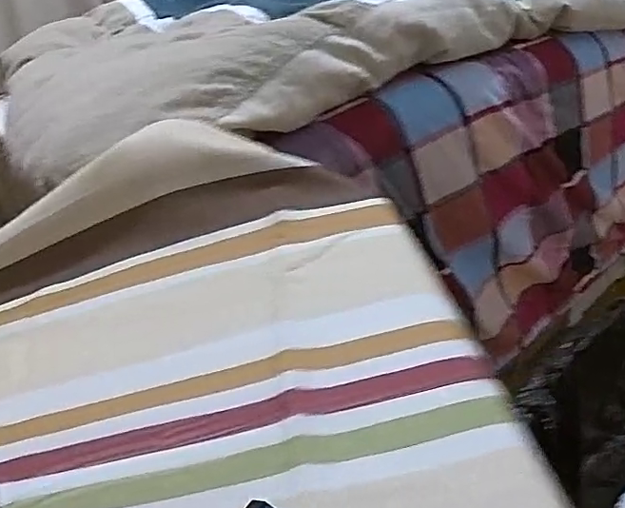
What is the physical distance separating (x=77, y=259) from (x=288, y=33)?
0.232 m

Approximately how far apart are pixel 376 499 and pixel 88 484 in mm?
103

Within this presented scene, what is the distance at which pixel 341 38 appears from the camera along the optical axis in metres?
0.440

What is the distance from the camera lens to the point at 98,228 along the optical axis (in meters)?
0.316

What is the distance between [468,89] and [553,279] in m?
0.281

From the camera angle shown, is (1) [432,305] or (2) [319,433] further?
(1) [432,305]

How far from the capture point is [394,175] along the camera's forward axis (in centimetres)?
47.1

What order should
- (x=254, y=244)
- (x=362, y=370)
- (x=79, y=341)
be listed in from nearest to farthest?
(x=362, y=370)
(x=79, y=341)
(x=254, y=244)

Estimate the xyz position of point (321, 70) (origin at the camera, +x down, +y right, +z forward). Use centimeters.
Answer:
(-13.8, 0.1, 42.6)

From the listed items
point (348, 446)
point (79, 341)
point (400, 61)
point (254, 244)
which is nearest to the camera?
point (348, 446)

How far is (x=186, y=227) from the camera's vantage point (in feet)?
0.991

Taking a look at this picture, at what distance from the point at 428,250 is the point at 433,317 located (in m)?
0.311

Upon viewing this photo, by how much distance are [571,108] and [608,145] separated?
10.8cm

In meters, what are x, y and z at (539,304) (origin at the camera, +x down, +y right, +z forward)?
(0.057, 0.267, 0.652)

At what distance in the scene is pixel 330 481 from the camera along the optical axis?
161mm

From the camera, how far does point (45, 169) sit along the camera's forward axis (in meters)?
0.472

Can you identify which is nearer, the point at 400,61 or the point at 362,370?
the point at 362,370

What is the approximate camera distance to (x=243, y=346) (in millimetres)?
221

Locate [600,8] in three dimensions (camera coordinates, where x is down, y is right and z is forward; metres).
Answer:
(-0.287, 0.295, 0.550)

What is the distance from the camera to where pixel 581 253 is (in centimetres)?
68.5

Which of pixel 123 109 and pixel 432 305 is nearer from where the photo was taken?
pixel 432 305

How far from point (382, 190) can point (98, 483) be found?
33.5 cm

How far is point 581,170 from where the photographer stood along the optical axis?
25.23 inches
